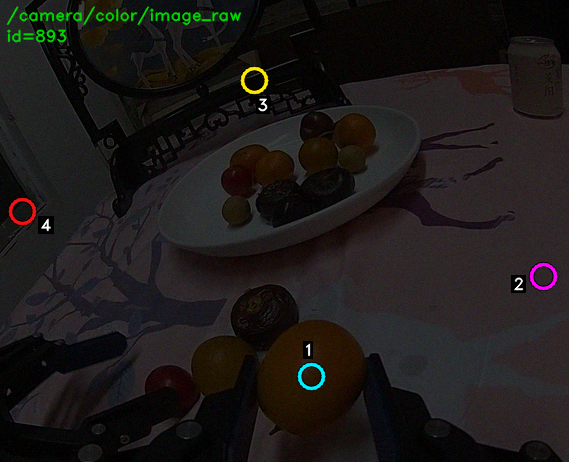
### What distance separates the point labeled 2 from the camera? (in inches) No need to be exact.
approx. 6 in

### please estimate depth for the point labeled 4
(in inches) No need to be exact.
approx. 44 in

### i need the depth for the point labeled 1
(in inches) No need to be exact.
approx. 4 in

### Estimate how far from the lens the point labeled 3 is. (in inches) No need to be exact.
approx. 19 in

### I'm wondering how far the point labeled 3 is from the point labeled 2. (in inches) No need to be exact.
approx. 18 in

